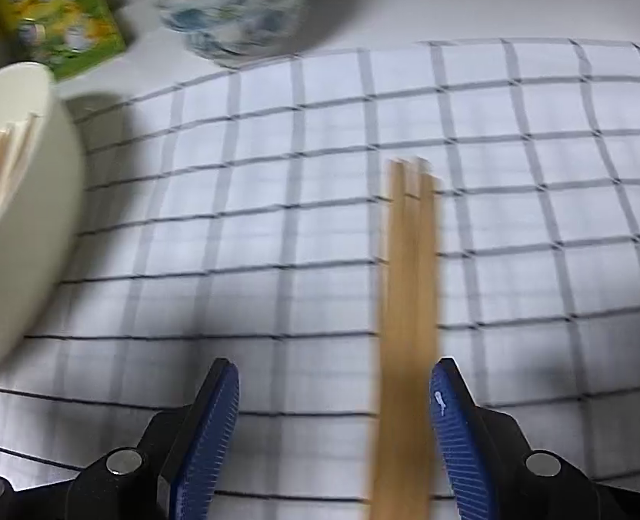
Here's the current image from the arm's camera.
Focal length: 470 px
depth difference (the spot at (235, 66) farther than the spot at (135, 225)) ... 0.044 metres
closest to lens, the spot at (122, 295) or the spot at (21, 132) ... The spot at (122, 295)
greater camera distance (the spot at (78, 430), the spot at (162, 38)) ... The spot at (162, 38)
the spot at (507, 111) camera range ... 0.265 metres
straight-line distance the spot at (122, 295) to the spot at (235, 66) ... 0.188 metres
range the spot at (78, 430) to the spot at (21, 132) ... 0.277 metres
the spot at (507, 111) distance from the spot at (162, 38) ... 0.343 metres
